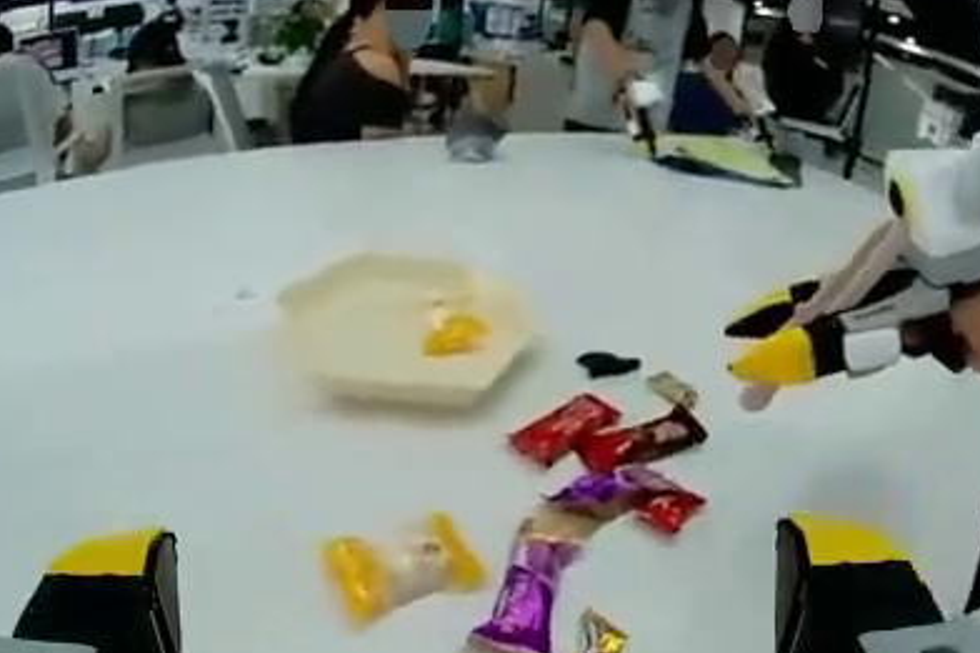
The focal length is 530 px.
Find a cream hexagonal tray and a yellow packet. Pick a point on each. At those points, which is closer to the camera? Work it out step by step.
Cream hexagonal tray: at (356, 318), depth ~ 44.9 cm
Yellow packet: at (378, 576), depth ~ 22.6 cm
Compare the depths: 22.6 < 44.9
Closer: yellow packet
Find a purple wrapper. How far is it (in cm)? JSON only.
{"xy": [516, 631], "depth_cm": 20.5}
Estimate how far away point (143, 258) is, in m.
0.52
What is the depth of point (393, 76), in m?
1.07
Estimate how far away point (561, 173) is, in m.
0.97
